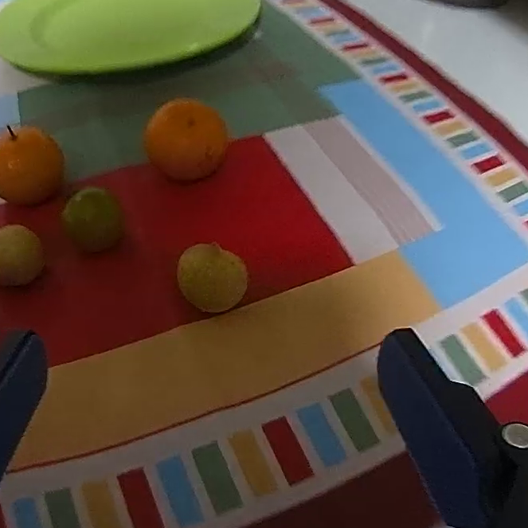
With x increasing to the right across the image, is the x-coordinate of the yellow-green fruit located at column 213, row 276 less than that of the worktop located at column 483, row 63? yes
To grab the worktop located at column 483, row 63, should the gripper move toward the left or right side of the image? right
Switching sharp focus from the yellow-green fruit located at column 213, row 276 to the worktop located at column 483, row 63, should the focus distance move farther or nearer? farther
